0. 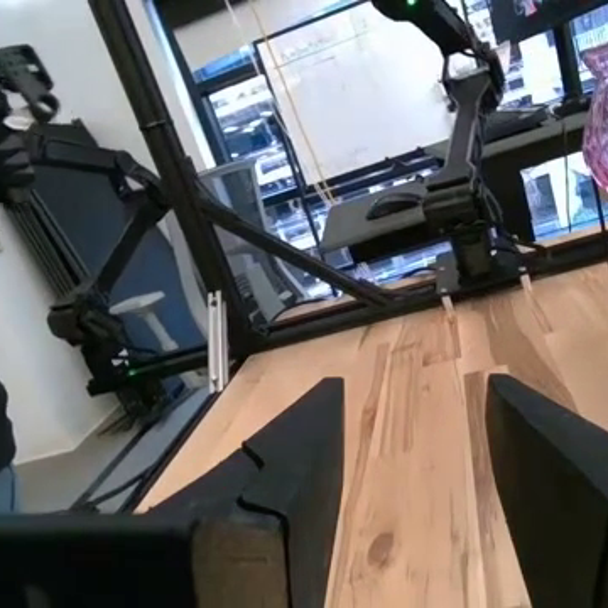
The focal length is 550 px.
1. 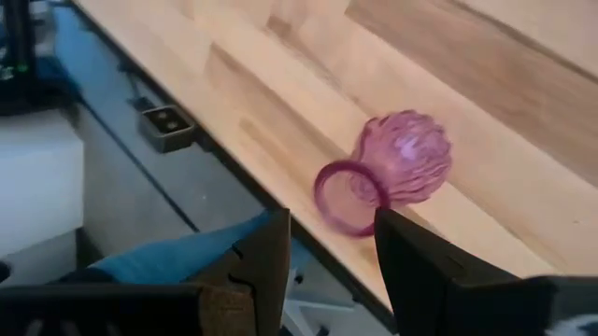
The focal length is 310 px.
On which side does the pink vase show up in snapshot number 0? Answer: Right
